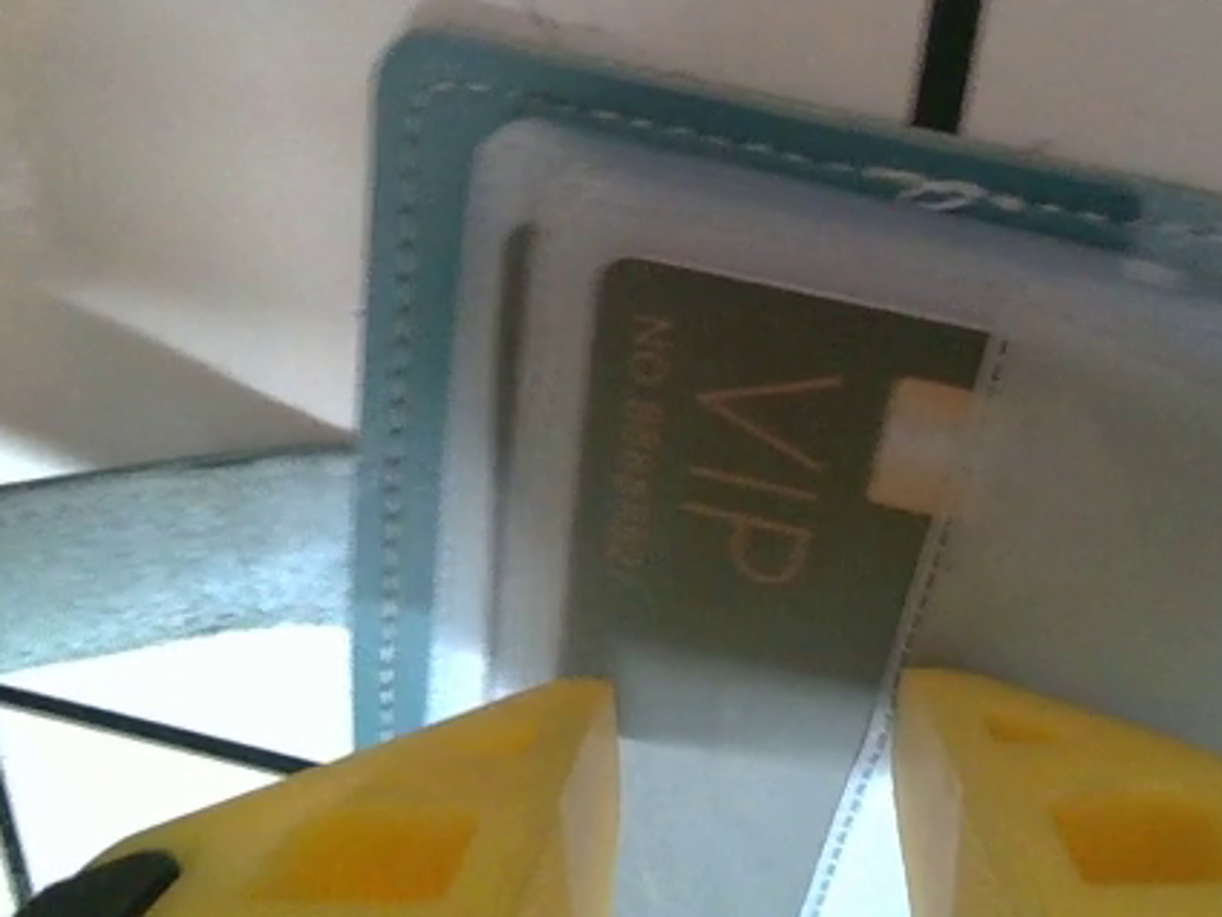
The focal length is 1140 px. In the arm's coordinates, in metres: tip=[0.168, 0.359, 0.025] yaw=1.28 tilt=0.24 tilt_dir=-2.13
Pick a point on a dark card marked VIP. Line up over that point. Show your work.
Dark card marked VIP: pixel (750, 494)
Going straight down, the gripper lands at: (760, 734)
Gap right in the picture ≈ -0.001 m
Gap up in the picture ≈ 0.023 m
Picture right, in the arm's axes = (cos(yaw), sin(yaw)) = (cos(1.28), sin(1.28)) = (0.287, 0.958)
Picture up, in the arm's axes = (-sin(yaw), cos(yaw)) = (-0.958, 0.287)
Move = gap right * picture right + gap up * picture up = -0.001 * (0.287, 0.958) + 0.023 * (-0.958, 0.287) = (-0.022, 0.006) m
Goal = tip + move = (0.168, 0.359) + (-0.022, 0.006) = (0.146, 0.365) m
Length of the move = sqrt((-0.022)^2 + 0.006^2) = 0.023 m
Lined up already (within 0.02 m)? 0.023 >= 0.02, so no
